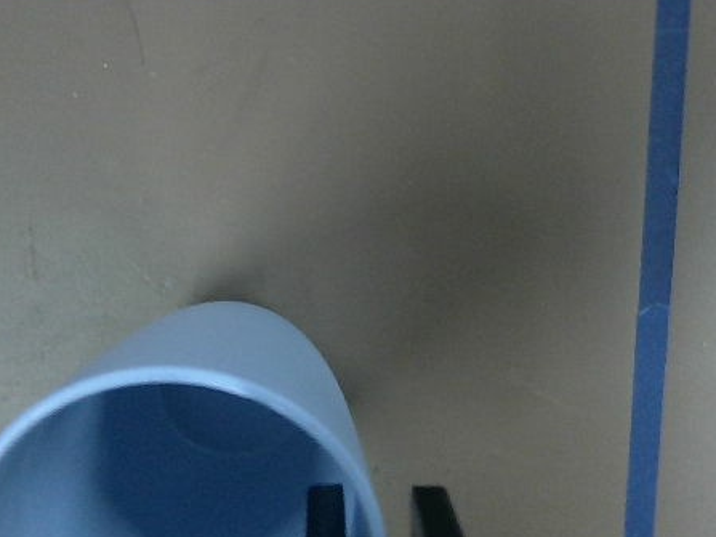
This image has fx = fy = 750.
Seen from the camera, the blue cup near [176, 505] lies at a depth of 21 centimeters.
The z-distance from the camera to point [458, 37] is 22 centimeters.
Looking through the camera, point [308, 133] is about 22 centimeters away.
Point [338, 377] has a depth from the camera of 23 centimeters.
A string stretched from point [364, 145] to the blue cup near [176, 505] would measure 12 centimeters.
